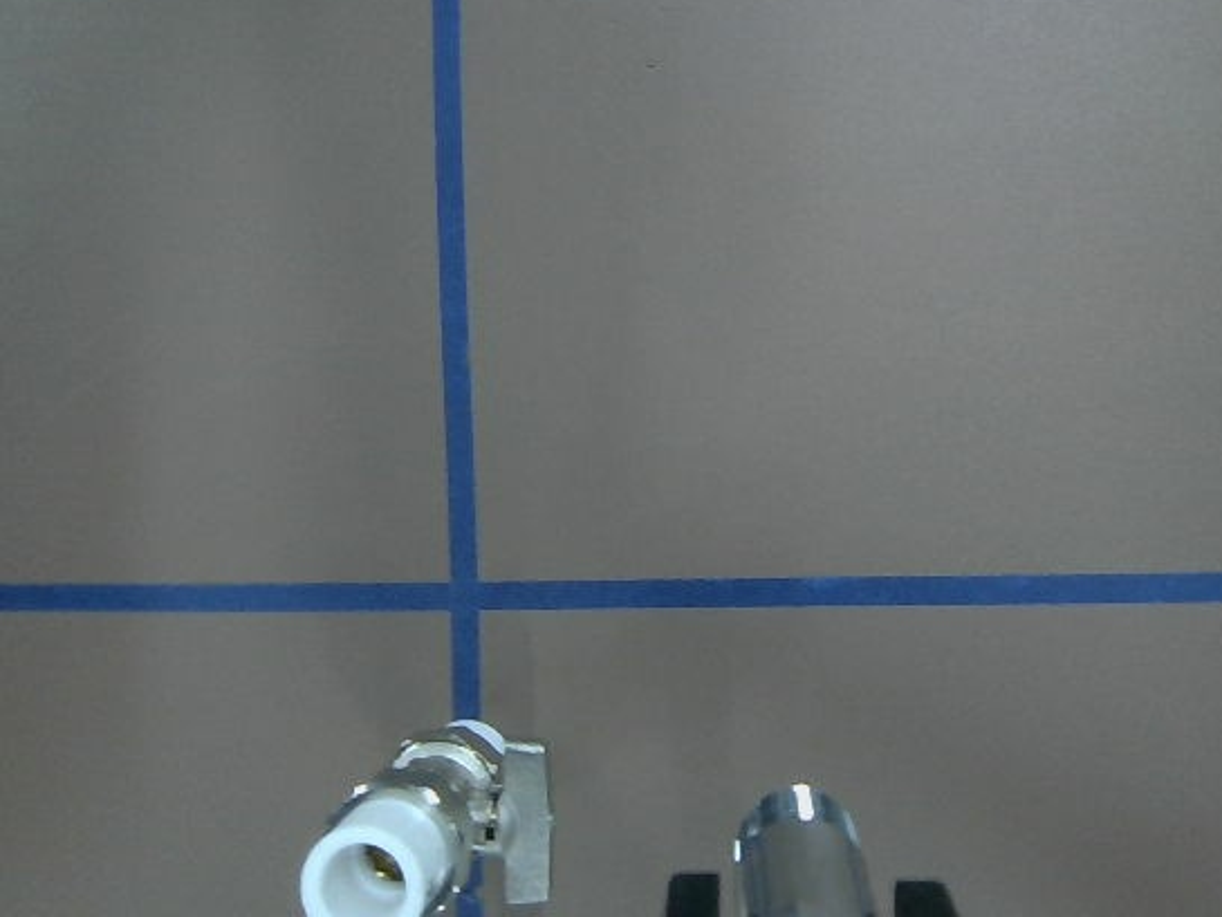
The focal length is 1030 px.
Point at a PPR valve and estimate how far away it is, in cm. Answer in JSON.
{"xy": [460, 794], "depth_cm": 30.6}
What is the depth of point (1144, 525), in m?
0.35
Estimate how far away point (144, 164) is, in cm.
38.4
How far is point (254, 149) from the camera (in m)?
0.38
